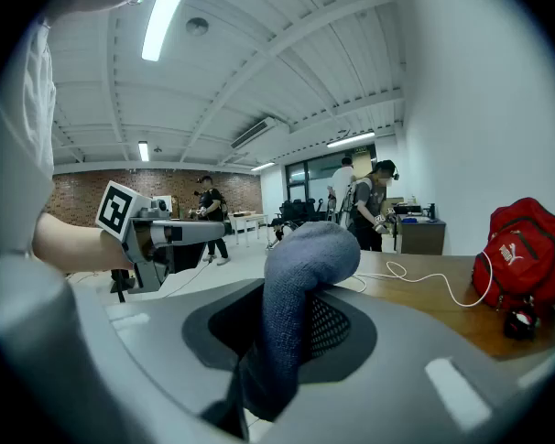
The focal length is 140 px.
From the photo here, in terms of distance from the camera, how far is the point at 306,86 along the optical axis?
63.42 inches

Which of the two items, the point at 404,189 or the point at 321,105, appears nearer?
the point at 321,105

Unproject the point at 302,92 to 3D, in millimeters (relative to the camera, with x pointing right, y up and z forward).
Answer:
(421, 2267, 1823)

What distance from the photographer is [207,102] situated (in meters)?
1.82

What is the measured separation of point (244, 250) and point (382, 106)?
453.1 cm

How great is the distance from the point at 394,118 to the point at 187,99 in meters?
4.42

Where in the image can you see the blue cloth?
(298, 277)

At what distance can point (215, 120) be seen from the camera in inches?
95.47

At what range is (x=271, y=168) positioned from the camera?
208.43 inches

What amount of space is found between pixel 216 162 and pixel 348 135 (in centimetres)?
457.5

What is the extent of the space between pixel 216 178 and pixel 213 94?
3515mm

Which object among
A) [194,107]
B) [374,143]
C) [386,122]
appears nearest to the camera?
[194,107]

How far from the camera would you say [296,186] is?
5115mm

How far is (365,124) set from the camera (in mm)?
2666

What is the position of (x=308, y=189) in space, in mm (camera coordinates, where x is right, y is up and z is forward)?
(1149, 1201, 5017)

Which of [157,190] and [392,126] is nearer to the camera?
[392,126]

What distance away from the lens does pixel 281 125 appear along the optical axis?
8.520 ft

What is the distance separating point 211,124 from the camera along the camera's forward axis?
8.251 ft
